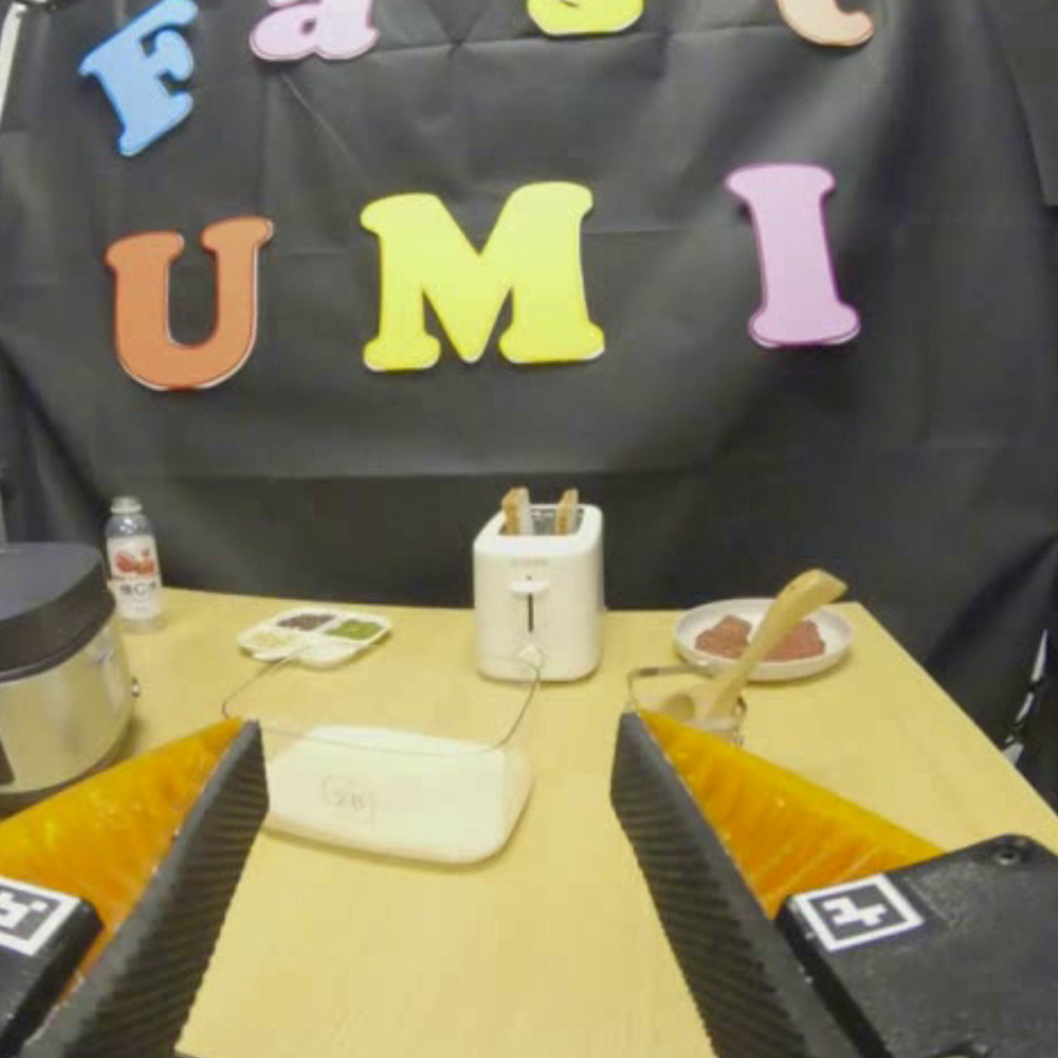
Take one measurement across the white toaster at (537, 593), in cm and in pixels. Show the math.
Physical span ≈ 13.1 cm
Endpoints: (476, 595), (603, 591)
Apparent span = sqrt((603 - 476)^2 + (595 - 591)^2) = 127 px
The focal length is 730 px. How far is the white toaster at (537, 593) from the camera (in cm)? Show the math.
Depth = focal length * physical span / apparent span = 730 * 13.1 / 127 = 75.3 cm
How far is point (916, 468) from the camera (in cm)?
91.7
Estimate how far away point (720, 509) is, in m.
0.997
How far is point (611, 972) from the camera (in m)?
0.293
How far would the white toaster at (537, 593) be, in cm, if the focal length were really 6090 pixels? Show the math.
Depth = focal length * physical span / apparent span = 6090 * 13.1 / 127 = 628.2 cm
